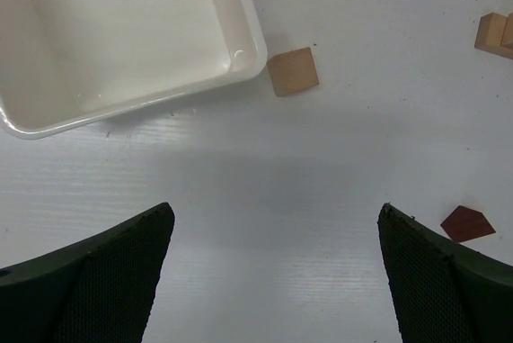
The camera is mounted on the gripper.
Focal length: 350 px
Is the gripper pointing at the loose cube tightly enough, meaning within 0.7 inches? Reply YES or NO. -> NO
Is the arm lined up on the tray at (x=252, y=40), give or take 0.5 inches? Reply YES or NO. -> NO
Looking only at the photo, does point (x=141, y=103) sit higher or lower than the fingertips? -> higher
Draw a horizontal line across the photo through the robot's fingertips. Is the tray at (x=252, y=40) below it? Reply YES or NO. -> NO
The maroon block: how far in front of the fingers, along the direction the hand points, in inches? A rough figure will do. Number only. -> 4
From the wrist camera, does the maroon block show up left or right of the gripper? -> right
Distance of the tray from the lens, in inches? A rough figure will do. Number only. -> 8
